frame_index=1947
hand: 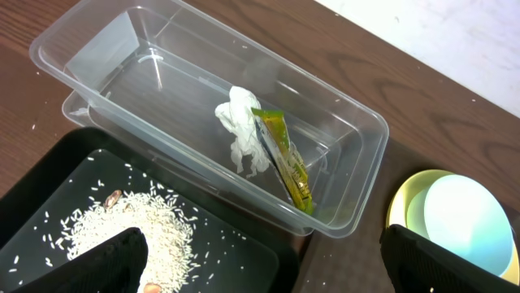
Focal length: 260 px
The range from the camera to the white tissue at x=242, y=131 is 0.305 m.
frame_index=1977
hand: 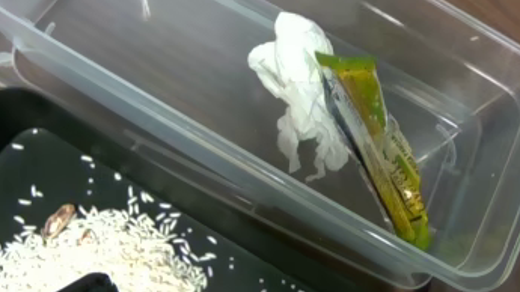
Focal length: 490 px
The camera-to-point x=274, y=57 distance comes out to 0.319 m.
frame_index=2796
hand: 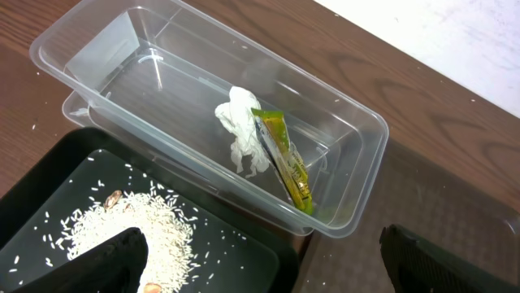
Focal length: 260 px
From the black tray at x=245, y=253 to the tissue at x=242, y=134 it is 0.133 m.
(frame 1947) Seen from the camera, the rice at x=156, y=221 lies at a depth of 0.286 m.
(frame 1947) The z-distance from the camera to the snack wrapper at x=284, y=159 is 0.299 m.
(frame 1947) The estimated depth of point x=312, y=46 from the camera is 0.429 m.
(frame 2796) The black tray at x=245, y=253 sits 0.294 m from the camera.
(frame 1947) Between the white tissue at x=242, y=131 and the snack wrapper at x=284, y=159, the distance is 0.058 m.
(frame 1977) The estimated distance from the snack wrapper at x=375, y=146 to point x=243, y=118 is 0.094 m.
